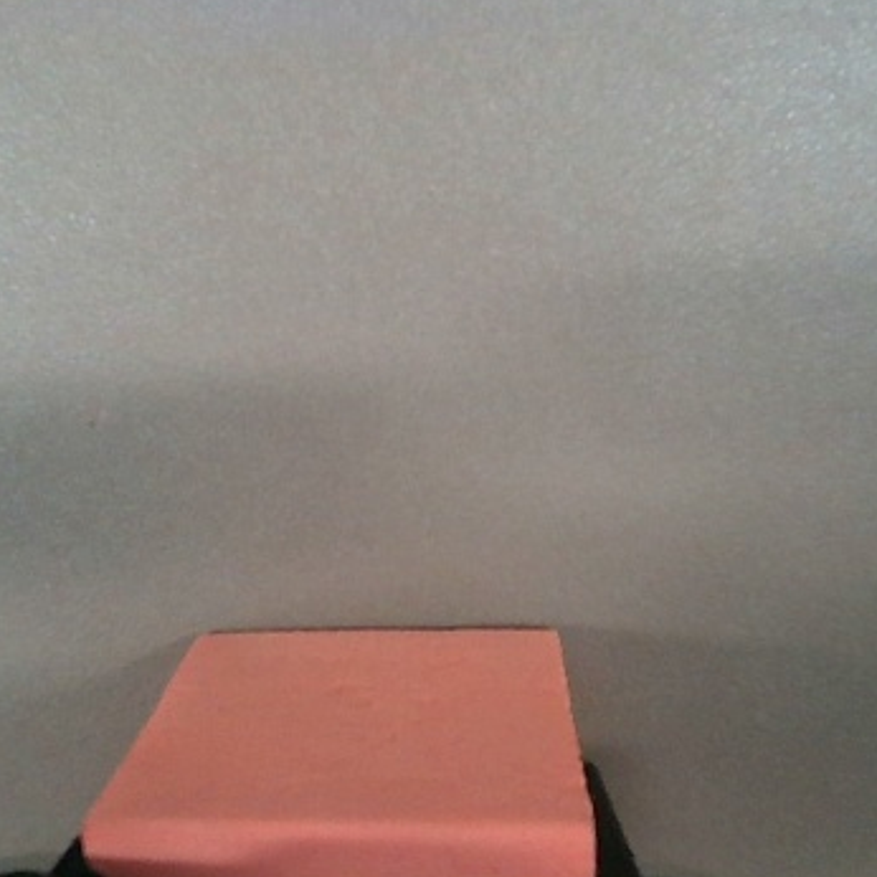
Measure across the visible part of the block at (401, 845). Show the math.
Actual span ≈ 6.0 cm
Edge pixels: (84, 845), (594, 845)
Apparent span = 594 − 84 = 510 px
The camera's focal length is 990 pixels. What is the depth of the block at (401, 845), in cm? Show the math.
Distance from the camera = focal length × actual span / apparent span = 990 × 6.0 / 510 = 11.6 cm
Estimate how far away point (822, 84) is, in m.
0.152
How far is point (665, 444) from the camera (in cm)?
16.3
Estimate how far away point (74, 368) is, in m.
0.164
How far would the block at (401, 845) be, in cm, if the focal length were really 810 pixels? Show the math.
Distance from the camera = focal length × actual span / apparent span = 810 × 6.0 / 510 = 9.5 cm
